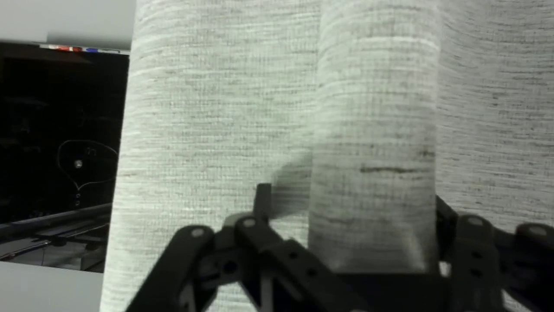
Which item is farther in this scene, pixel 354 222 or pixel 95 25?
pixel 95 25

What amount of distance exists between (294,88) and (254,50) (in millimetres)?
33

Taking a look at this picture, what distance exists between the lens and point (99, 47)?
1.336 m

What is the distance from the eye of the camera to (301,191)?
0.544 feet

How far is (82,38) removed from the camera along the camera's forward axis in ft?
4.392

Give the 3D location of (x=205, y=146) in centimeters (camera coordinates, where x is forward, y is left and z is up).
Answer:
(17.6, 4.0, 0.5)

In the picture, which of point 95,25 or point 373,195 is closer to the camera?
point 373,195

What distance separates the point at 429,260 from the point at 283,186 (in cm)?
7.6

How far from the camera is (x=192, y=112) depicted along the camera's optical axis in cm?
18.0

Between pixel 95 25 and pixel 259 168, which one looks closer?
pixel 259 168

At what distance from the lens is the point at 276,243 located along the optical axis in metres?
0.101

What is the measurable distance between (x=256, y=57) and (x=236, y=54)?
1.2 centimetres

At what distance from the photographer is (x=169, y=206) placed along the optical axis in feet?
0.575

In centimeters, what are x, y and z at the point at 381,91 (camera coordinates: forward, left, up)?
(12.9, -4.2, 2.6)

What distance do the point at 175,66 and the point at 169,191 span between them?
0.073m

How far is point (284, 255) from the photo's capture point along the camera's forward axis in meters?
0.094

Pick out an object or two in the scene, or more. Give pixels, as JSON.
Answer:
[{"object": "dark board", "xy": [60, 143]}]

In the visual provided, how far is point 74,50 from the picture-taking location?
1324mm
